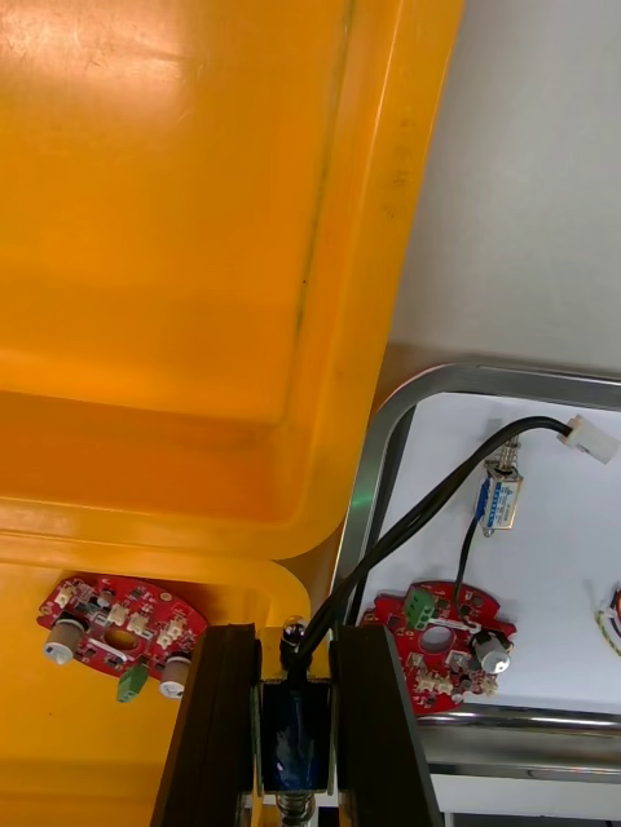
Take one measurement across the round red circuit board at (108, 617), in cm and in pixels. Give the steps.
True span ≈ 7.2 cm
Edges: (55, 588), (172, 653)
Span in the image = √((172 - 55)² + (653 - 588)²) = 134 px
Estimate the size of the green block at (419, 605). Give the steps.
True span ≈ 2.0 cm
Edges: (419, 589), (419, 629)
Span in the image = 629 - 589 = 40 px
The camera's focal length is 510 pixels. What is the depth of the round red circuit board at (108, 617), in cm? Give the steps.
Distance = focal length · true span / span in the image = 510 · 7.2 / 134 = 27.4 cm
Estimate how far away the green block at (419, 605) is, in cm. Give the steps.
Distance = focal length · true span / span in the image = 510 · 2.0 / 40 = 25.5 cm
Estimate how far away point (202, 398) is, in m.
0.23
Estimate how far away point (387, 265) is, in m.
0.14
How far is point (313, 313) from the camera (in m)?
0.19
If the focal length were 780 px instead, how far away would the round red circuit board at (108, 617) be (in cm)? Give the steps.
Distance = focal length · true span / span in the image = 780 · 7.2 / 134 = 41.9 cm
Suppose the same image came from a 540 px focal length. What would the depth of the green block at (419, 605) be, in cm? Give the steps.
Distance = focal length · true span / span in the image = 540 · 2.0 / 40 = 27.0 cm
